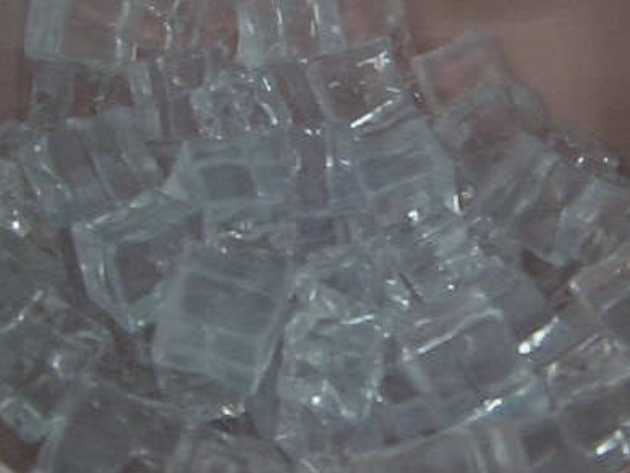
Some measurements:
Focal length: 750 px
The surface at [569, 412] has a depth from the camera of 0.159 meters.
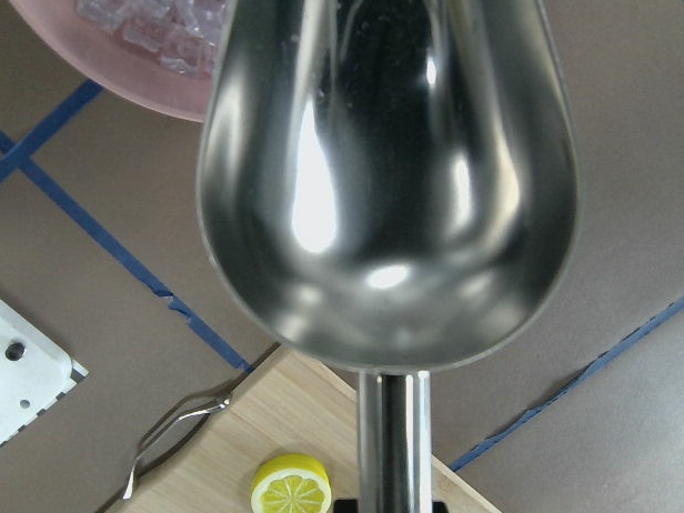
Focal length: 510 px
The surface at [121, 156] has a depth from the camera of 0.317 meters.
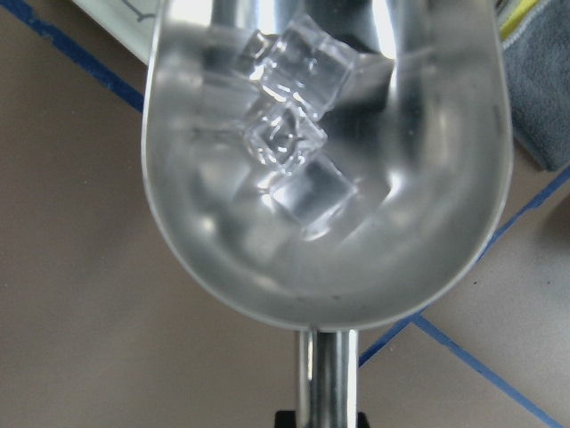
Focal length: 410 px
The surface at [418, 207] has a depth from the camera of 0.140 meters.
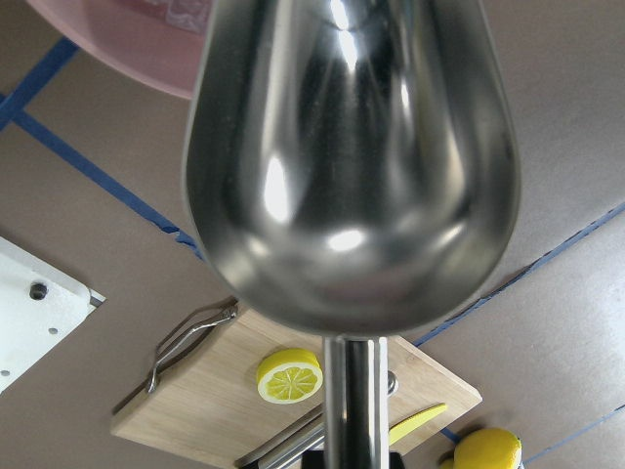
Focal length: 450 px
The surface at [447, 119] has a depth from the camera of 0.117 meters.
